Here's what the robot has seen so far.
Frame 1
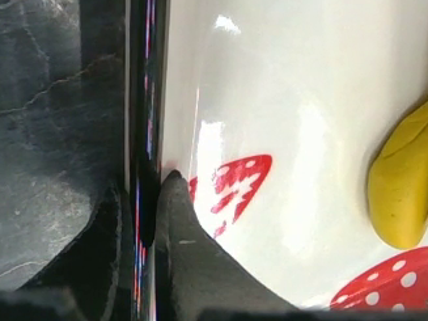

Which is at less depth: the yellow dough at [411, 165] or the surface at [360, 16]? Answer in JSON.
{"result": "surface at [360, 16]"}
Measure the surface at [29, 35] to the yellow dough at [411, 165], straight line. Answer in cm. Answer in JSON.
{"result_cm": 12.9}
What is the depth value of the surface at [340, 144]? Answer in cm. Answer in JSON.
{"result_cm": 18.5}
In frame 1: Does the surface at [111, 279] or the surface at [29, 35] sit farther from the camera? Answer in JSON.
{"result": "surface at [29, 35]"}
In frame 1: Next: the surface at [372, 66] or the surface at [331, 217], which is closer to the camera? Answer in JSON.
{"result": "surface at [372, 66]"}
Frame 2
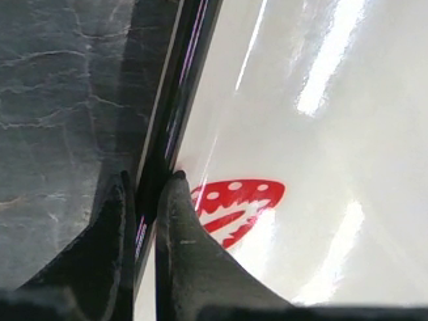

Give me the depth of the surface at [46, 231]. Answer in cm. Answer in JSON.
{"result_cm": 16.1}
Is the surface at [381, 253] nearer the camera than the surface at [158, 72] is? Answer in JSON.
{"result": false}
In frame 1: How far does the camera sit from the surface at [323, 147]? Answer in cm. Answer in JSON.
{"result_cm": 18.1}
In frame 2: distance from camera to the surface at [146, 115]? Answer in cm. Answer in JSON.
{"result_cm": 14.8}
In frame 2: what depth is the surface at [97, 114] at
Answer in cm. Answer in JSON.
{"result_cm": 14.2}
